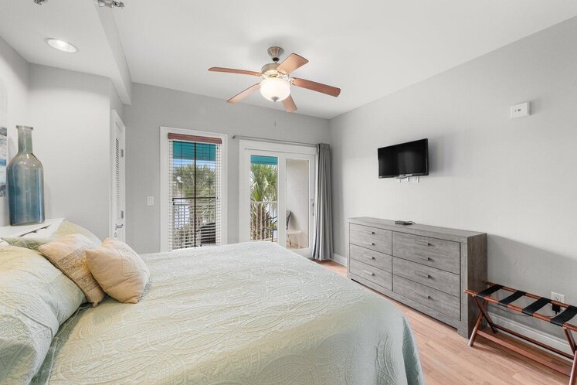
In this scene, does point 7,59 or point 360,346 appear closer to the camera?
point 360,346

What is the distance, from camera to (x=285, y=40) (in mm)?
2263

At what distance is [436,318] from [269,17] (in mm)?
3169

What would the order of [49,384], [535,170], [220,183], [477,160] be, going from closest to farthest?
1. [49,384]
2. [535,170]
3. [477,160]
4. [220,183]

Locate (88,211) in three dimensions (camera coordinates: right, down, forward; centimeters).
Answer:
(-180, 17, 227)

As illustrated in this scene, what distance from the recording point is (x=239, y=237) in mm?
3813

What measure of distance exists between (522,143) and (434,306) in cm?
172

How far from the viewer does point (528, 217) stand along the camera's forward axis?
217 cm

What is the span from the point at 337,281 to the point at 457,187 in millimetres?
1977

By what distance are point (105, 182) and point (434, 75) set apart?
12.0 feet

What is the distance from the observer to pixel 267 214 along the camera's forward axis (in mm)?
4164

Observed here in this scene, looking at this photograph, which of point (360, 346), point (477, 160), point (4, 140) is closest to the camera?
point (360, 346)

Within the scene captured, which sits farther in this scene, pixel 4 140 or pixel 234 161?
pixel 234 161

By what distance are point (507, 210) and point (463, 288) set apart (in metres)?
0.84

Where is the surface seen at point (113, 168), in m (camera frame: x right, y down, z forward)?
(-1.75, -0.23, 2.53)

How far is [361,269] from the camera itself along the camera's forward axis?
3.34 meters

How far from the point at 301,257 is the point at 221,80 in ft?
7.67

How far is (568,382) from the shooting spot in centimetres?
169

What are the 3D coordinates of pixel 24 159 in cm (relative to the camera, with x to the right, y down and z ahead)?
(-188, -23, 181)

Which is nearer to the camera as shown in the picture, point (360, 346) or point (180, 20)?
point (360, 346)

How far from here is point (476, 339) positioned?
7.34 feet

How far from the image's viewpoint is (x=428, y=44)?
2299 mm

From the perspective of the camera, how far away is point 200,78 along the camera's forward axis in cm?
303
